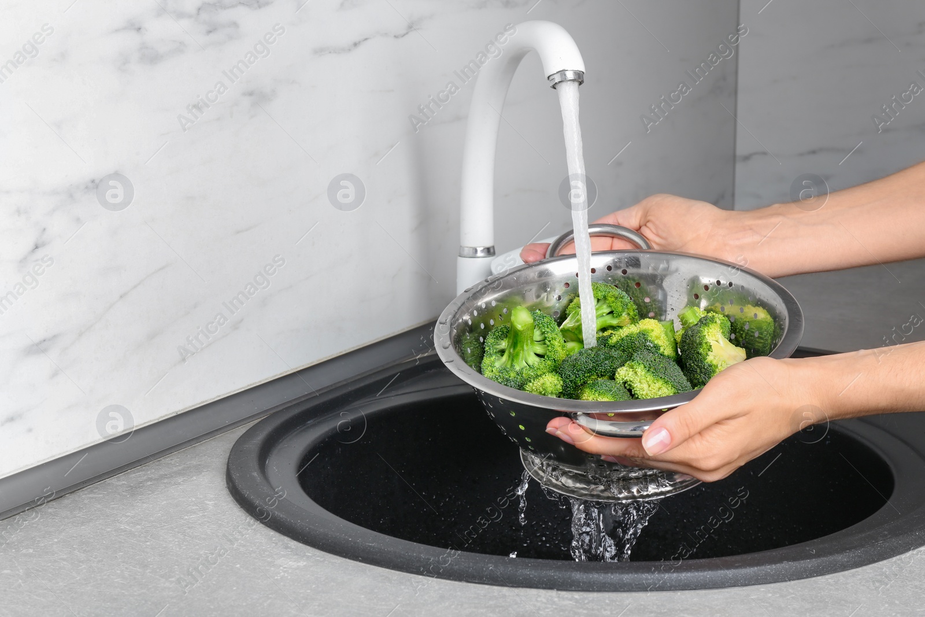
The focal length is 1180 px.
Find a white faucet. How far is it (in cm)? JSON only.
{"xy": [485, 136], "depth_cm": 93.3}
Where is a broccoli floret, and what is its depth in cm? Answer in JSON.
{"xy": [522, 348], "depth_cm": 84.1}
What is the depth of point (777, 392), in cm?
76.5
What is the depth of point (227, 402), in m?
0.949
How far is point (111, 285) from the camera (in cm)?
87.2
